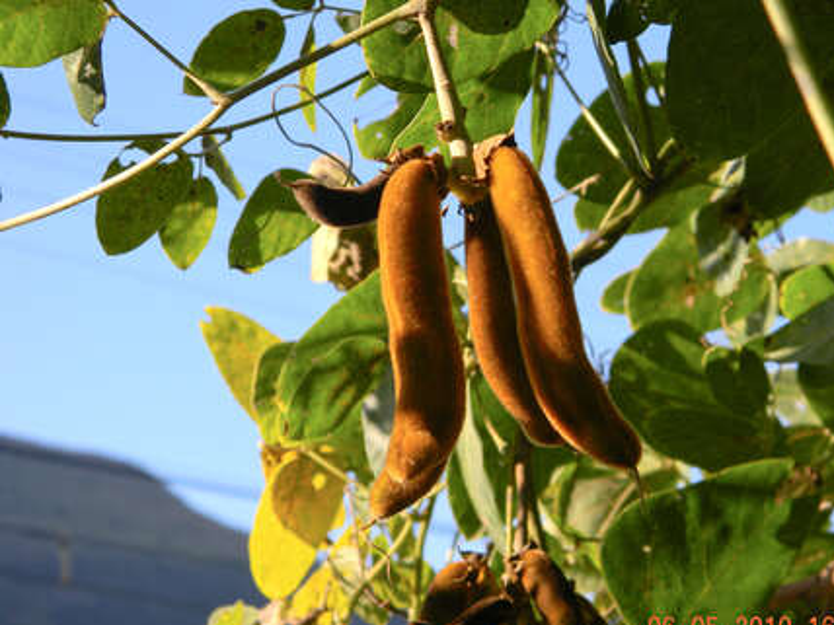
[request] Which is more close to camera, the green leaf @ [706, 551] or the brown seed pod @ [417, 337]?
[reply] brown seed pod
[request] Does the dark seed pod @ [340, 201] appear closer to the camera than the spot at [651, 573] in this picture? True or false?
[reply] true
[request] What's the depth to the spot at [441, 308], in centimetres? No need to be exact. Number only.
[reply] 41
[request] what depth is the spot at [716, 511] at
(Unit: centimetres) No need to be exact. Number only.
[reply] 51
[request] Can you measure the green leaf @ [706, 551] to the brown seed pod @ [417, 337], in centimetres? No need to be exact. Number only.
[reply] 16
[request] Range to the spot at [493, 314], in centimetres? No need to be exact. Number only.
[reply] 43
